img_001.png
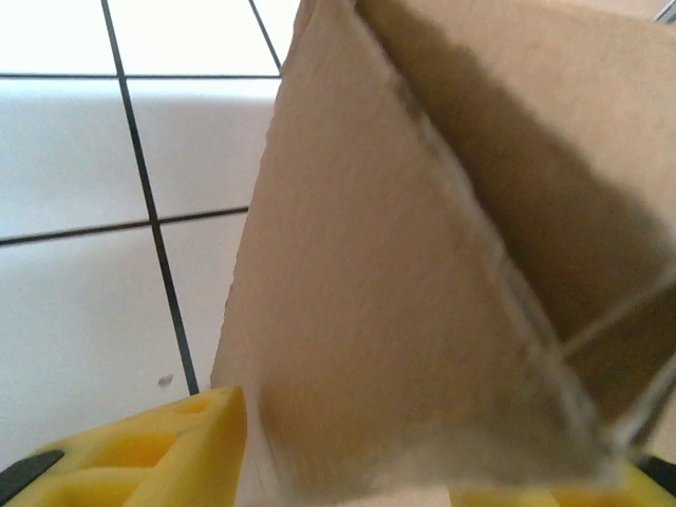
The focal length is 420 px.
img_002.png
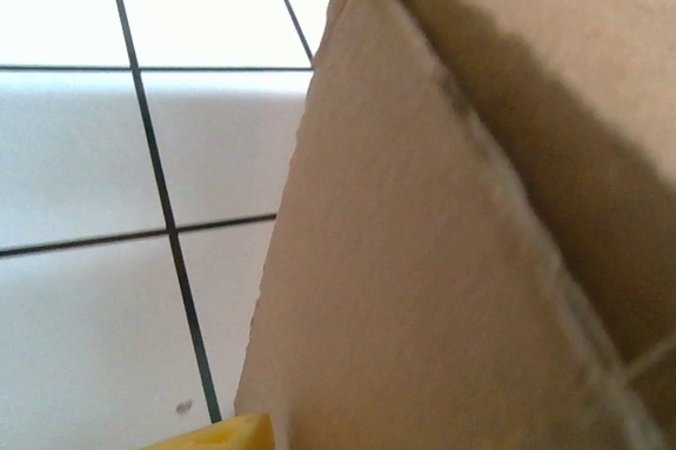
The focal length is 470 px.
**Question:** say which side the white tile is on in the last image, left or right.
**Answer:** left

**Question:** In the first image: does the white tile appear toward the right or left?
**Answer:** left

